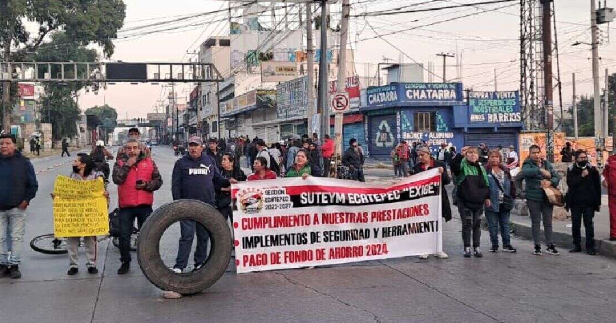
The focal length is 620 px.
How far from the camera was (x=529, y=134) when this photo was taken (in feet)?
111

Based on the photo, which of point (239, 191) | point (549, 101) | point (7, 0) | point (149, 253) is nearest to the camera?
point (149, 253)

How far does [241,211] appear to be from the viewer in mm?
8138

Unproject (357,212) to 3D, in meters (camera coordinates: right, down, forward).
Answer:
(0.70, 0.72, 8.79)

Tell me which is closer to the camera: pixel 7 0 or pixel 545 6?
pixel 545 6

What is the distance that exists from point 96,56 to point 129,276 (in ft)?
216

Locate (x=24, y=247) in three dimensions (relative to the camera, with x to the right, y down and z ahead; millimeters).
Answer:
(-4617, 1408, 10064)

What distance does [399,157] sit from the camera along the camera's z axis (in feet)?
84.1

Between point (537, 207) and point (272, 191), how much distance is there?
438cm

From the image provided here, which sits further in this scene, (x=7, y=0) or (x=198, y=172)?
(x=7, y=0)

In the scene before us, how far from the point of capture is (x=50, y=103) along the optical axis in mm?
74028

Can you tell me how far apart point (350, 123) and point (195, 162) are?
3427cm

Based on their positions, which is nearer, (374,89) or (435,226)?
(435,226)

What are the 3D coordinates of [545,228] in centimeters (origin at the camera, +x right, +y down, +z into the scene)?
(379, 106, 997)

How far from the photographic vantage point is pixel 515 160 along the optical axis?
65.8 ft

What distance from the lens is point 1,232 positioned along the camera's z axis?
25.5ft

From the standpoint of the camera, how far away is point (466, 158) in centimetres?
938

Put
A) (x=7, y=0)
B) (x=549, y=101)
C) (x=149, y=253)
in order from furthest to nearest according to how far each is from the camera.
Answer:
1. (x=7, y=0)
2. (x=549, y=101)
3. (x=149, y=253)

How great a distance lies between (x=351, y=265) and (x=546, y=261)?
298 cm

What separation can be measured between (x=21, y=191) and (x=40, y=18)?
2058 inches

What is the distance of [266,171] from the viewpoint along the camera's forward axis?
29.4ft

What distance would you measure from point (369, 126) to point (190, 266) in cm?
3168

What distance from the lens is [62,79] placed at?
3912 centimetres
